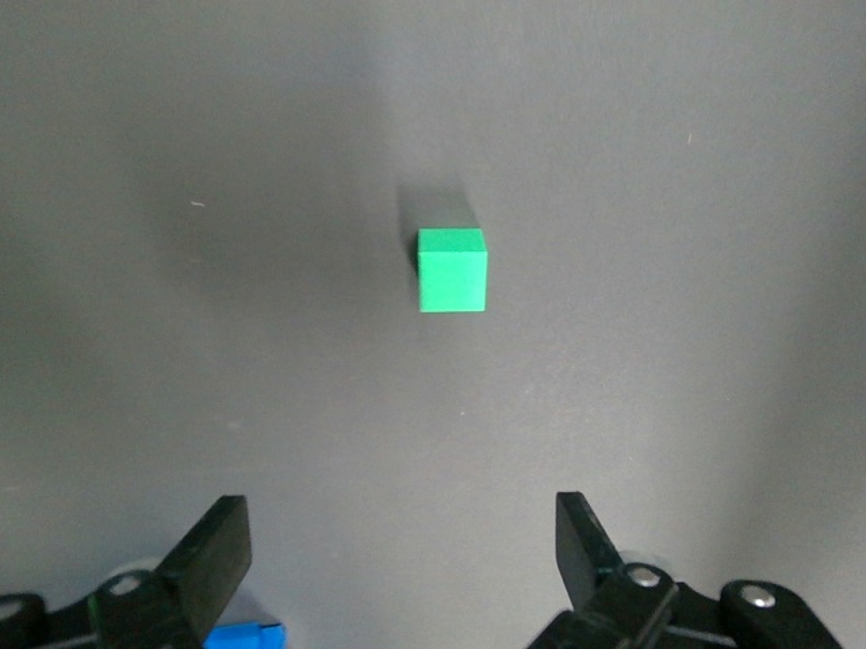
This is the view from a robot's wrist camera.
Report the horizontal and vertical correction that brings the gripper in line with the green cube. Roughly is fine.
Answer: Right: 2 cm, then up: 9 cm
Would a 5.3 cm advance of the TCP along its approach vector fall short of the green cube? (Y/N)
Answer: Y
